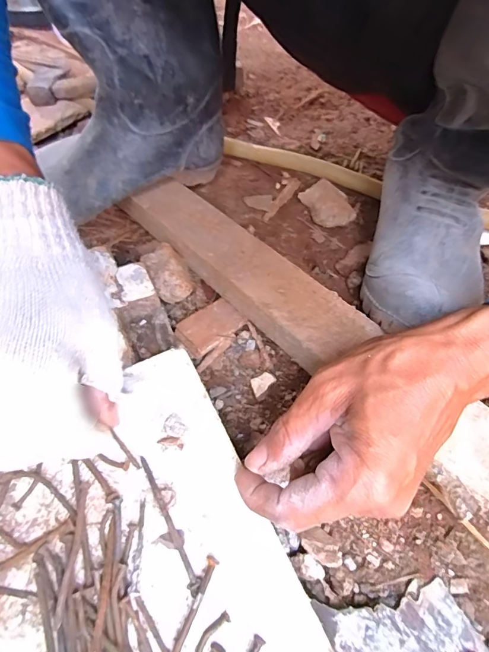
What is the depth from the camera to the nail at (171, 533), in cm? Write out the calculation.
Edge pixels: (143, 457), (196, 594)
True size parallel to the image plane ≈ 8.6 cm
Apparent size = √((196 − 143)² + (594 − 457)²) = 147 px
Focal length ≈ 390 px
Depth = focal length × true size ÷ apparent size = 390 × 8.6 ÷ 147 = 22.8 cm
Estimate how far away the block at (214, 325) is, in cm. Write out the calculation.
Edge pixels: (184, 347), (235, 308)
True size parallel to the image plane ≈ 5.6 cm
Apparent size = √((235 − 184)² + (347 − 308)²) = 64 px
Depth = focal length × true size ÷ apparent size = 390 × 5.6 ÷ 64 = 34.1 cm
